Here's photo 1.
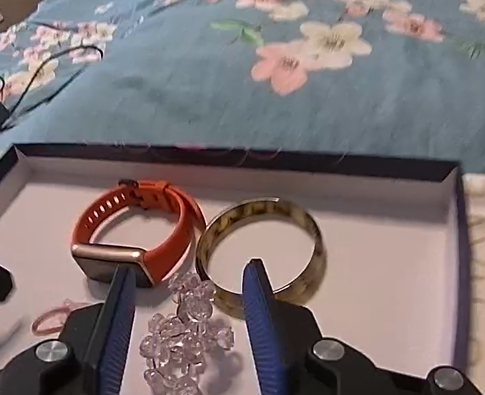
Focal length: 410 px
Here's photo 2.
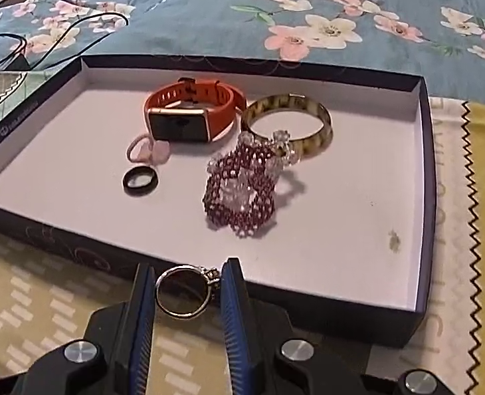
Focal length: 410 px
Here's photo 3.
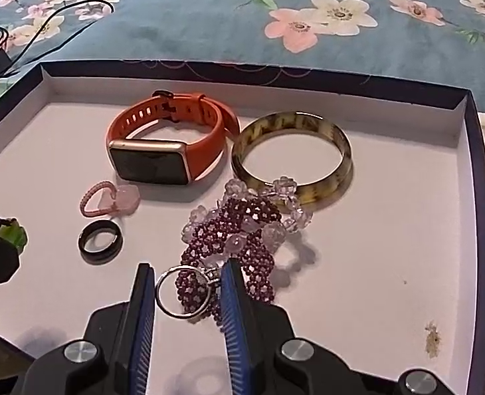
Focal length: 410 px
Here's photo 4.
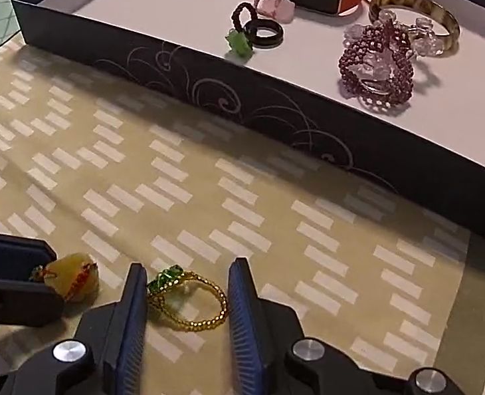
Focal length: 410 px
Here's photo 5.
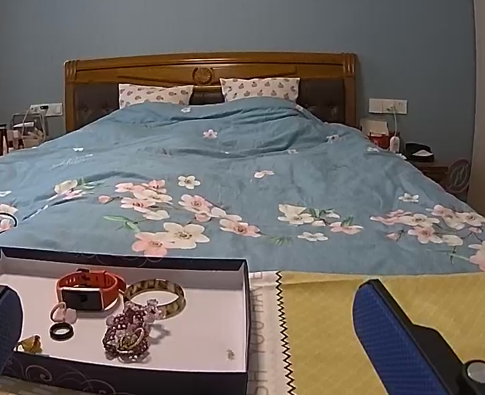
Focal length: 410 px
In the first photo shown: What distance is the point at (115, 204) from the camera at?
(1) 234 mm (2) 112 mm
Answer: 1
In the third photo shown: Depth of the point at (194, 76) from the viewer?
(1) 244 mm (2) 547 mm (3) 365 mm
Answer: 1
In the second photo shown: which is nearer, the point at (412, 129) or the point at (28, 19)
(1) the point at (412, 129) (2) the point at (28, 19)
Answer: 1
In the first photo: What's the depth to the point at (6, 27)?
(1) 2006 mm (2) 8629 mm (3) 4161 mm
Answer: 1
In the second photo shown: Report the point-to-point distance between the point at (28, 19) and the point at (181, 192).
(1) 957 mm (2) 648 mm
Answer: 1
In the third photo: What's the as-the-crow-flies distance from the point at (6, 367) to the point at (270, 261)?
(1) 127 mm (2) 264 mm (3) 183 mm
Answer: 1
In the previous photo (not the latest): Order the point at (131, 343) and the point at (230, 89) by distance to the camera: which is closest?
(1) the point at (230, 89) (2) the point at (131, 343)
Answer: 2
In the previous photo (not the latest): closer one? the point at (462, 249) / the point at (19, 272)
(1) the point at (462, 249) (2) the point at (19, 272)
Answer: 2
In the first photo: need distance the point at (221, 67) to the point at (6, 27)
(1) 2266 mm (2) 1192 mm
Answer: 1
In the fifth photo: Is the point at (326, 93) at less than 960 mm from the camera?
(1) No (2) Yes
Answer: 1
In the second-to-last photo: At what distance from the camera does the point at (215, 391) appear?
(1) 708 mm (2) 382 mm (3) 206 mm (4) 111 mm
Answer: 4
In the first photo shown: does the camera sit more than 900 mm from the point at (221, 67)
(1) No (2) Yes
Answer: 1
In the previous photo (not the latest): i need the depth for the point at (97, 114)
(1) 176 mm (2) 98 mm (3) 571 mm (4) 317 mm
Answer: 1
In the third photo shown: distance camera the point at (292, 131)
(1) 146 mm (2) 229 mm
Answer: 2
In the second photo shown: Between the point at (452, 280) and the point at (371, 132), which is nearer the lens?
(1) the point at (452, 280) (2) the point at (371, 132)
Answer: 1
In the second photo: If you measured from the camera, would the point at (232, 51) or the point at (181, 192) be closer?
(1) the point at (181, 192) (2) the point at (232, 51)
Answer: 1
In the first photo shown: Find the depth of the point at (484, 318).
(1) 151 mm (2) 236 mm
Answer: 1
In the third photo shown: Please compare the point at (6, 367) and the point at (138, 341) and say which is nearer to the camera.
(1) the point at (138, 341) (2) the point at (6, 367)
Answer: 1
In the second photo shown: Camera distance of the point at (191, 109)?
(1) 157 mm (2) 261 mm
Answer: 2
